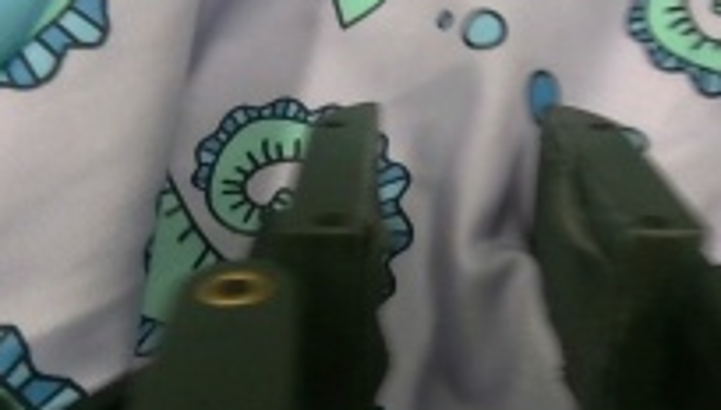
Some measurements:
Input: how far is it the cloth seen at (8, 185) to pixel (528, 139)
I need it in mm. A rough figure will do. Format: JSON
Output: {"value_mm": 69}
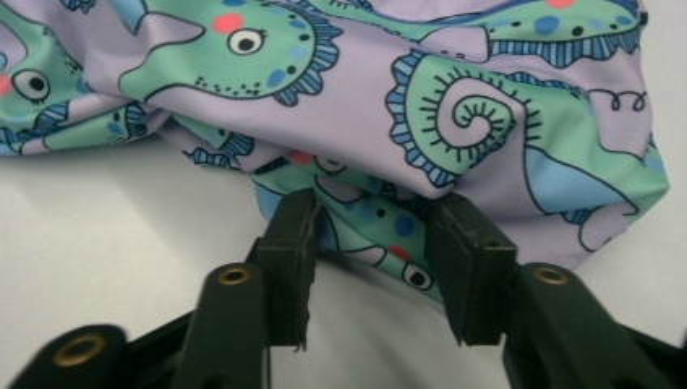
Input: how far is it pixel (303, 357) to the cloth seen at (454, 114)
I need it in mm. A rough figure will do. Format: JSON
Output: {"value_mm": 86}
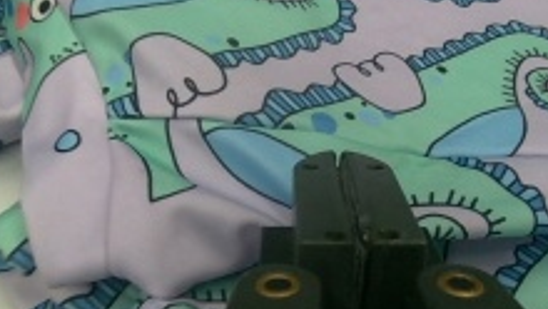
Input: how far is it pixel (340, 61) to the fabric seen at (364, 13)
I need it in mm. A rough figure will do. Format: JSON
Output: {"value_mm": 22}
